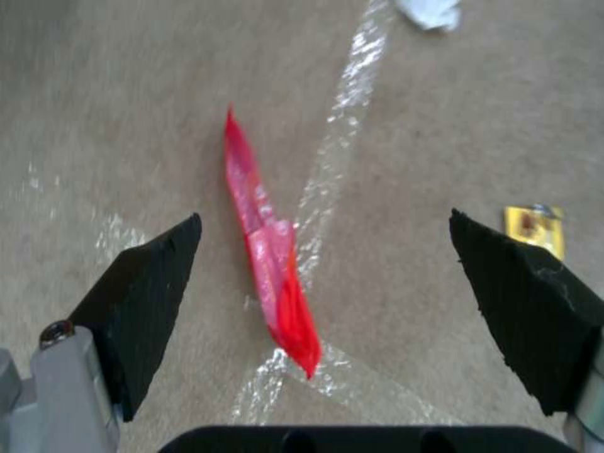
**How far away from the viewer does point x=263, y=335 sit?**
Point x=263, y=335 appears at a camera distance of 34.0 cm.

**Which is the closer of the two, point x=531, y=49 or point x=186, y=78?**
In the depth comparison of point x=531, y=49 and point x=186, y=78, the closer one is point x=186, y=78.

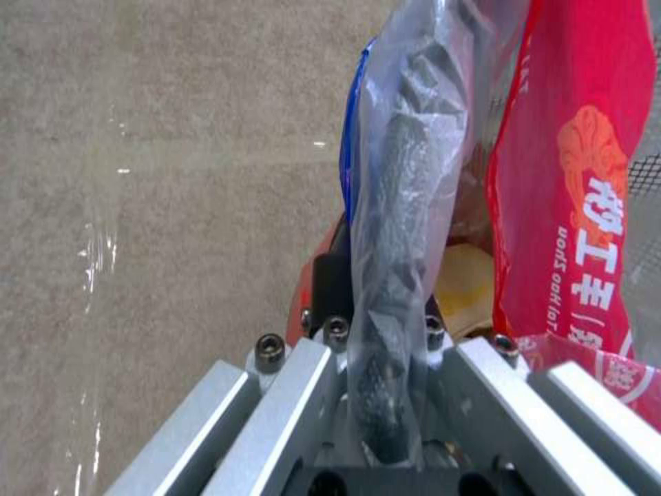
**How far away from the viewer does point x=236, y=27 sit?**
Point x=236, y=27 appears at a camera distance of 60.6 cm.

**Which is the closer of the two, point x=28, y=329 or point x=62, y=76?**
In the depth comparison of point x=28, y=329 and point x=62, y=76, the closer one is point x=28, y=329.

